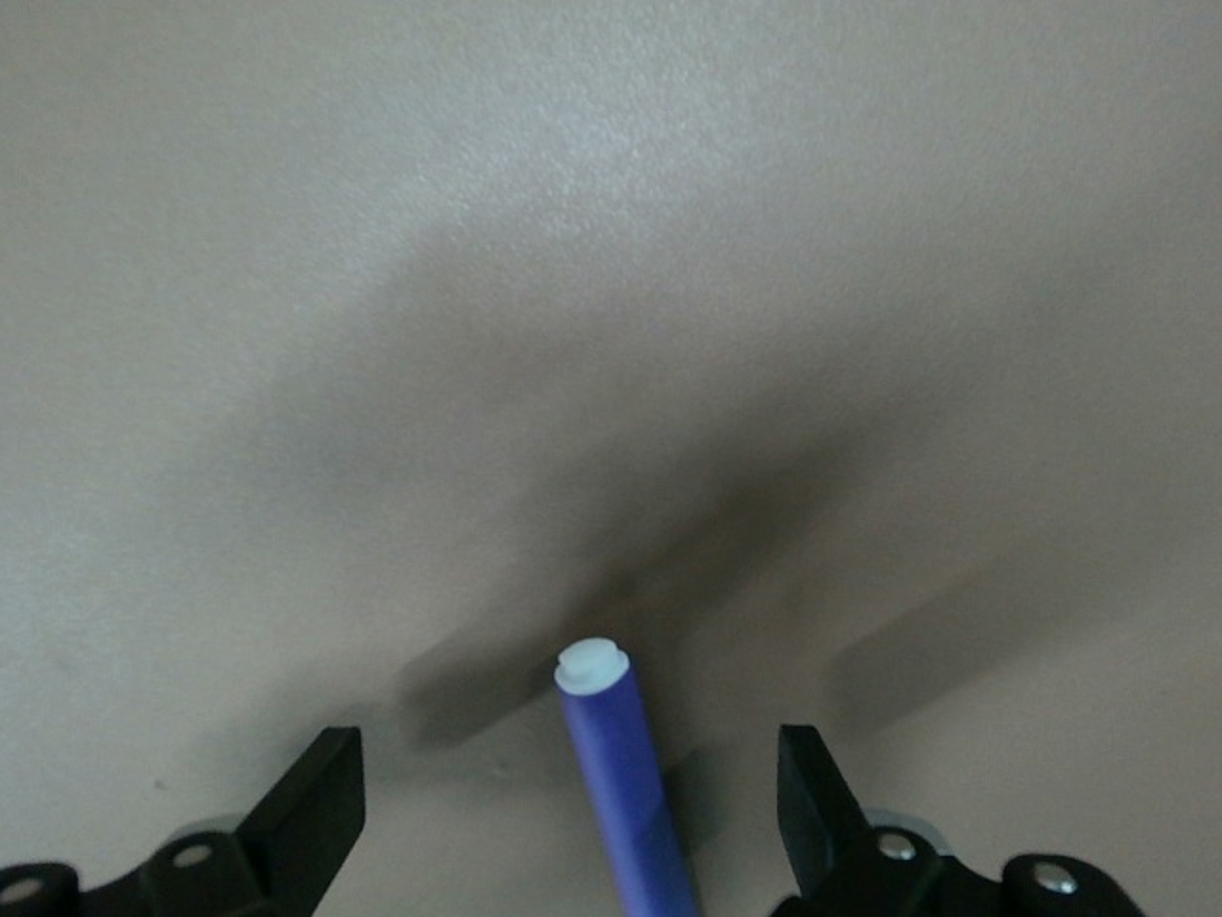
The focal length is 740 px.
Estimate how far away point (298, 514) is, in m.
0.142
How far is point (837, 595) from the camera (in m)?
0.147
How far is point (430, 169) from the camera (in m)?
0.128
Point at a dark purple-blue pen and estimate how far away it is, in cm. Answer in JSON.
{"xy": [623, 784], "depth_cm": 14.6}
